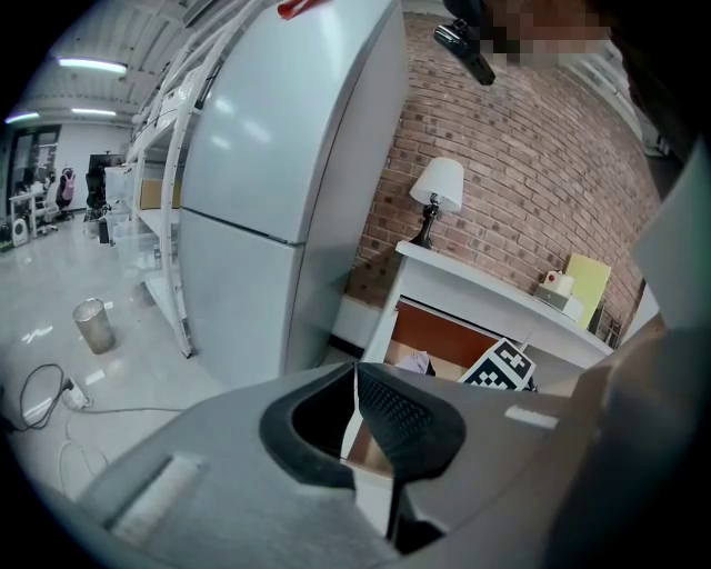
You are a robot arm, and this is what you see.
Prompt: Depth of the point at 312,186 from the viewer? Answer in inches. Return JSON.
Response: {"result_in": 10.2}

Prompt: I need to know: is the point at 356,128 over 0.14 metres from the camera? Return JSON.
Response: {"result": true}

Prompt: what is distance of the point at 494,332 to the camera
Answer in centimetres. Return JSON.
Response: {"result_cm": 28.4}

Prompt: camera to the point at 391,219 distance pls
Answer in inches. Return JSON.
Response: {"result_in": 31.0}

